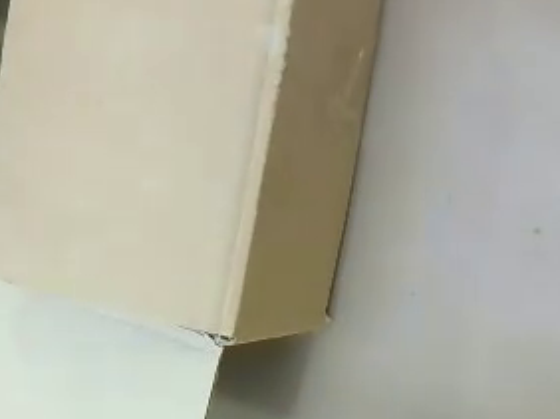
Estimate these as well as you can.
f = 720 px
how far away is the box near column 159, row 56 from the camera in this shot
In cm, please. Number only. 28.1
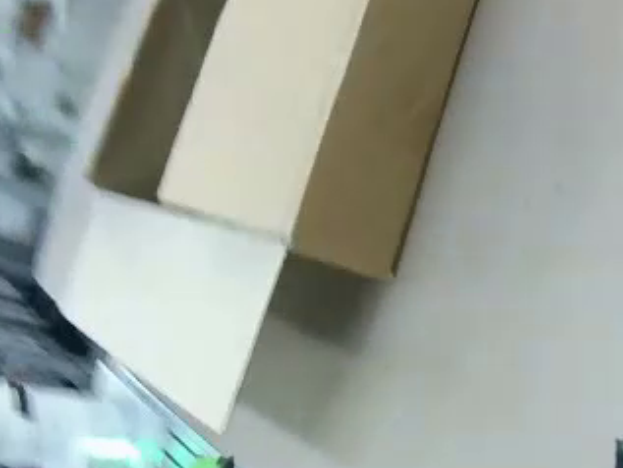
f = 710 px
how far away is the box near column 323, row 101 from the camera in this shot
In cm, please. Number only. 45.5
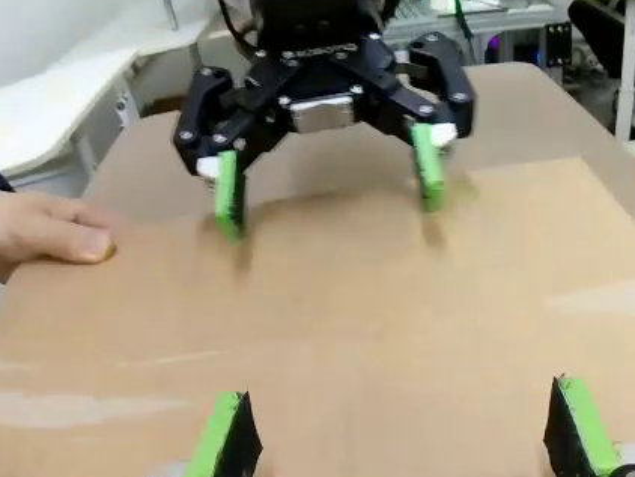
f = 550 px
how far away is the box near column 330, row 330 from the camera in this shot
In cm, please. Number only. 21.7
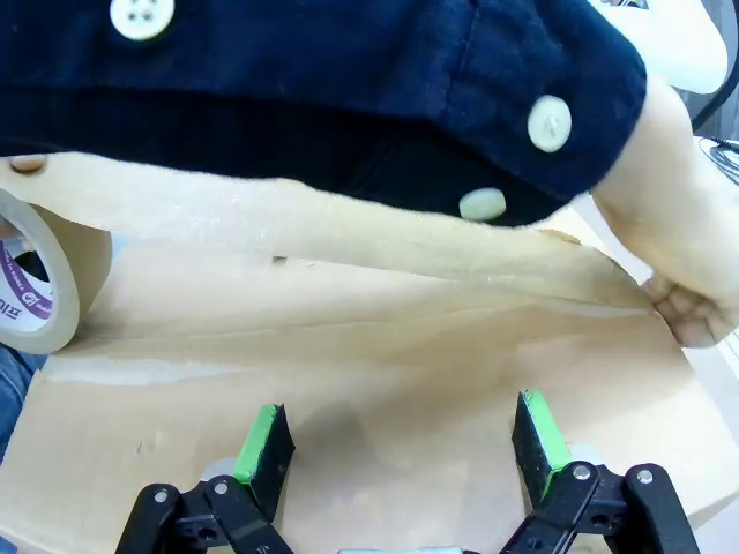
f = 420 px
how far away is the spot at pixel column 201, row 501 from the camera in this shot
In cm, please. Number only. 9.3
